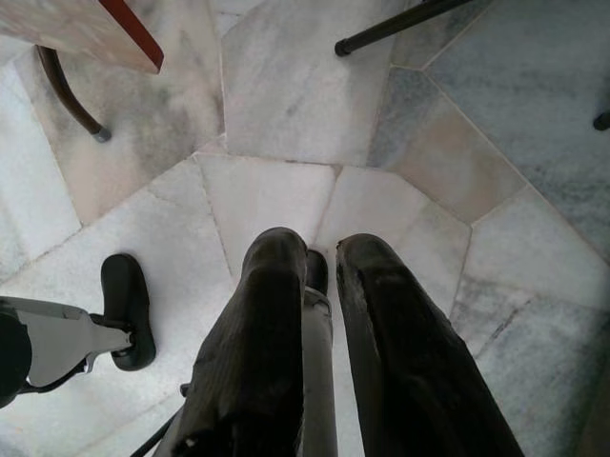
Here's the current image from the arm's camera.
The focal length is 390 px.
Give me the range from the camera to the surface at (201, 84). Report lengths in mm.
650 mm.

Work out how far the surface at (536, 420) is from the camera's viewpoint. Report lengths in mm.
634 mm.

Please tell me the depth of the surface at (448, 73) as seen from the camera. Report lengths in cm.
63 cm.

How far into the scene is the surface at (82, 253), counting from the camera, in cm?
66 cm.

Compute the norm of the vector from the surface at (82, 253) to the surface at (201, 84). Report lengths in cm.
36 cm.

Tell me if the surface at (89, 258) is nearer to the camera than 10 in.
No.

